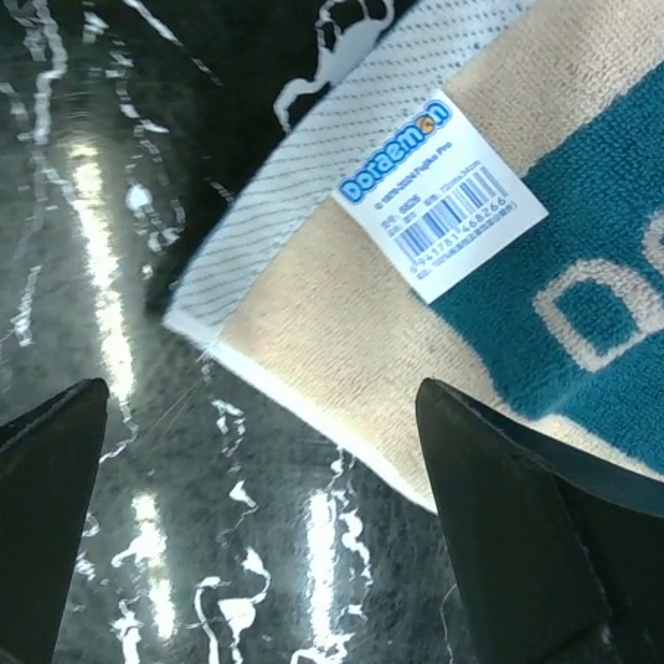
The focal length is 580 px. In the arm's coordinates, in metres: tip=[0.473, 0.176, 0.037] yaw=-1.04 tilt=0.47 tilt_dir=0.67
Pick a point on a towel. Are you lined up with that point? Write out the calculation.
Towel: at (588, 332)
Where the gripper would land: (264, 357)
Error right in the picture ≈ 0.080 m
Error up in the picture ≈ 0.018 m
Picture right, in the arm's axes = (cos(yaw), sin(yaw)) = (cos(-1.04), sin(-1.04)) = (0.506, -0.862)
Picture up, in the arm's axes = (-sin(yaw), cos(yaw)) = (0.862, 0.506)
Move = error right × picture right + error up × picture up = 0.080 × (0.506, -0.862) + 0.018 × (0.862, 0.506) = (0.056, -0.060) m
Target = tip + move = (0.473, 0.176) + (0.056, -0.060) = (0.529, 0.116) m
Distance to move = √(0.056² + (-0.060)²) = 0.082 m
Lined up (within 0.02 m)? 0.082 ≥ 0.02, so no
